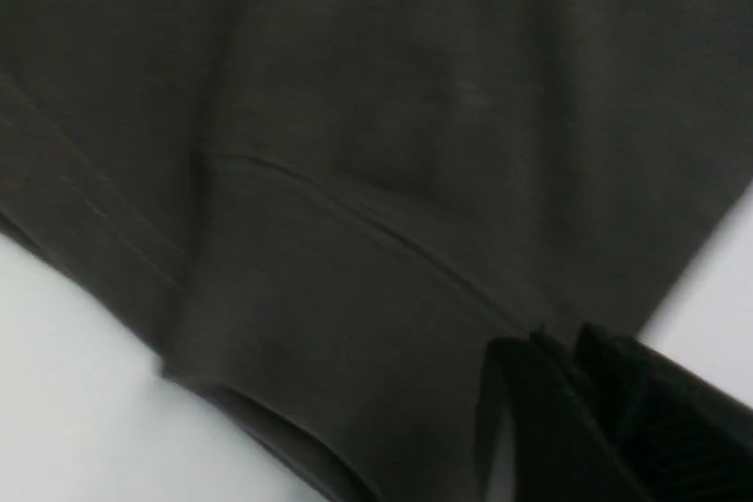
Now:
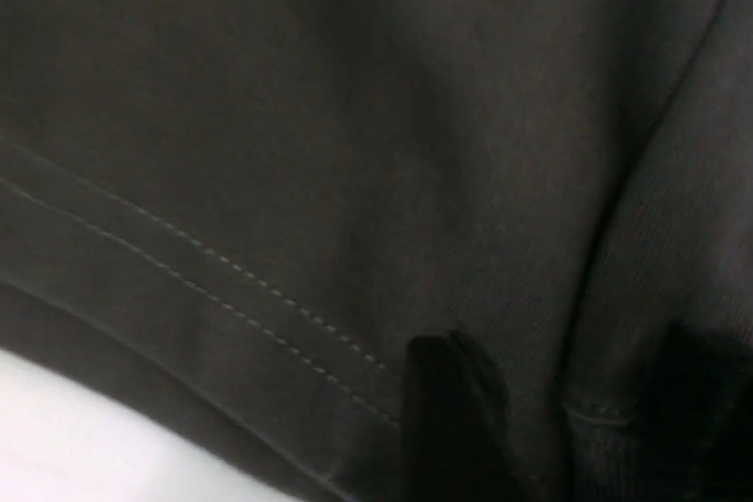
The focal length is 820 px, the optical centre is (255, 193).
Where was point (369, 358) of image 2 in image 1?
[82, 132]
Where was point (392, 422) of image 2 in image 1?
[94, 179]
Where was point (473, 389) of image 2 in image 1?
on the gripper
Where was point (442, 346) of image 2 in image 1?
on the gripper
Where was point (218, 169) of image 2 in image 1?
out of view
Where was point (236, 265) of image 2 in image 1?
out of view
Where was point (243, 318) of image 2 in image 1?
out of view
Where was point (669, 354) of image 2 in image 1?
on the gripper
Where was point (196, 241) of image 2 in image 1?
out of view
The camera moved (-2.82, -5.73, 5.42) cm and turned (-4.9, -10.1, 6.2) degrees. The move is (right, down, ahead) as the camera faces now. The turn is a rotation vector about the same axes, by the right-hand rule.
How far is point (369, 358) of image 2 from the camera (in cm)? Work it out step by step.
Same point in image 1: (82, 132)
Lens distortion: small
Corrected for the turn = (82, 132) rotated by (4.9, 10.1, -6.2) degrees = (219, 74)
Shift in y = 74 − 358 = -284 px
Pixels from centre = 74 − 193 = -119 px
Depth = (focal length × move down − pixels from centre × move ahead) ÷ shift = (820 × (-5.73) − (-119) × 5.42) ÷ (-284) = (-4698.6 − (-644.98)) ÷ (-284) = -4053.62 ÷ (-284) = 14.3 cm
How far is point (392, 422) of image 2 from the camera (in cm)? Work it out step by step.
Same point in image 1: (94, 179)
Lens distortion: small
Corrected for the turn = (94, 179) rotated by (4.9, 10.1, -6.2) degrees = (236, 119)
Shift in y = 119 − 422 = -303 px
Pixels from centre = 119 − 193 = -74 px
Depth = (focal length × move down − pixels from centre × move ahead) ÷ shift = (820 × (-5.73) − (-74) × 5.42) ÷ (-303) = (-4698.6 − (-401.08)) ÷ (-303) = -4297.52 ÷ (-303) = 14.2 cm
